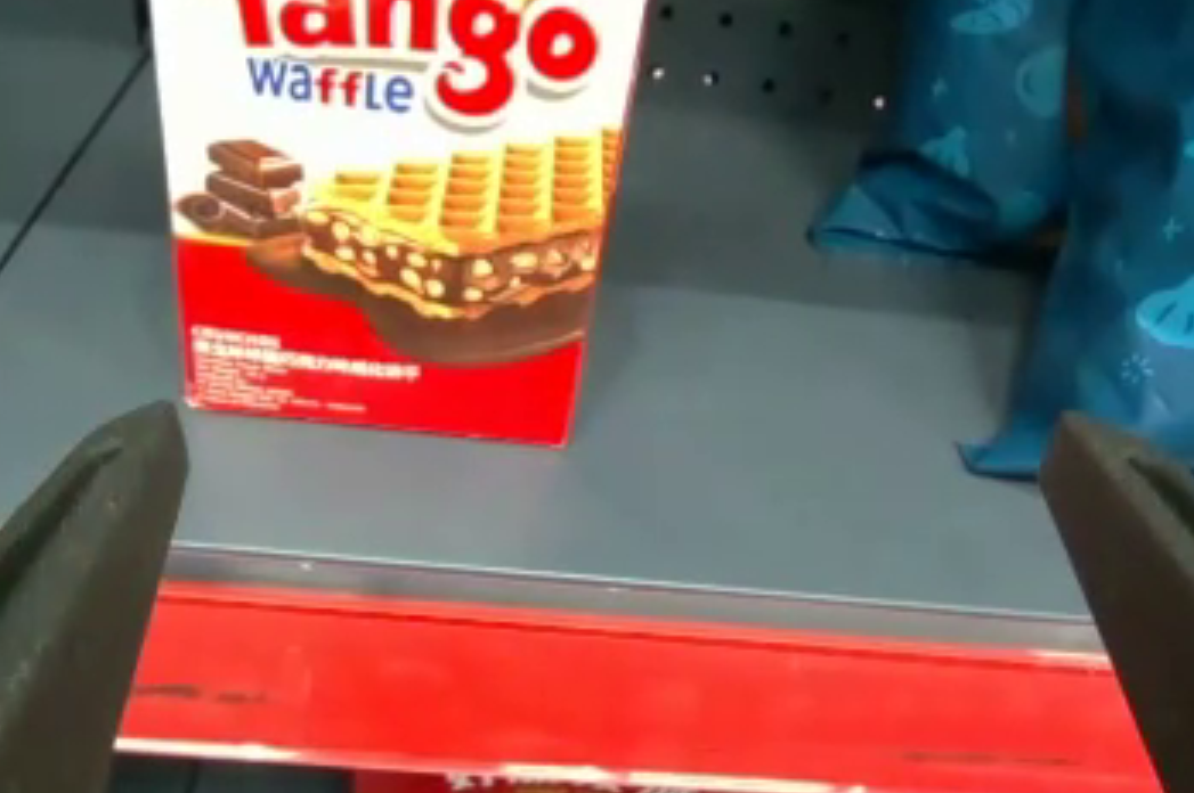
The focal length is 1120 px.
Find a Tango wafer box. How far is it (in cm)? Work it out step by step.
Location: (405, 141)
Opposite edges: (165, 153), (620, 153)
Size in the image = 620 - 165 = 455 px
True size ≈ 9.6 cm
Depth = focal length · true size / size in the image = 1120 · 9.6 / 455 = 23.6 cm
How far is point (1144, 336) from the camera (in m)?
0.277
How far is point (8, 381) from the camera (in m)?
0.281
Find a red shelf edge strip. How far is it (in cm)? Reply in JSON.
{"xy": [477, 702], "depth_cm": 25.6}
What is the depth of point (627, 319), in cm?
33.8
